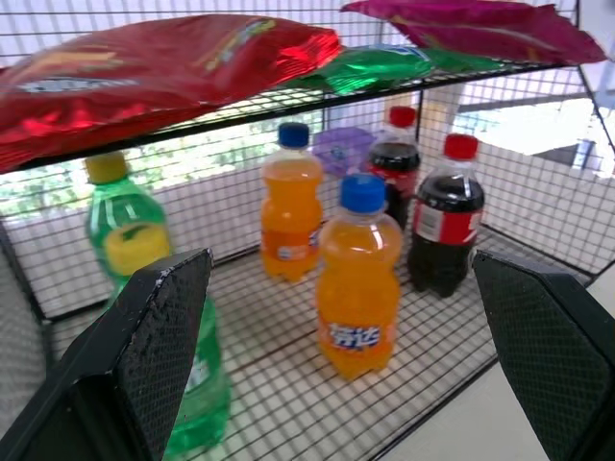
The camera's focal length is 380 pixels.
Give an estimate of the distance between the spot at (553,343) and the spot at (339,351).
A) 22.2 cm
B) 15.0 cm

A

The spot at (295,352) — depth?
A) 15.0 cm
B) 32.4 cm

B

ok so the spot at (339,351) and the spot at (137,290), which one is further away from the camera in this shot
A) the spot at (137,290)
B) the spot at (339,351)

B

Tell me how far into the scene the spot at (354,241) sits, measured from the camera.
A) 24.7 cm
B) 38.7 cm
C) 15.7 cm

A

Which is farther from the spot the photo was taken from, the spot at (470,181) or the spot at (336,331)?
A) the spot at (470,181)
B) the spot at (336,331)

A

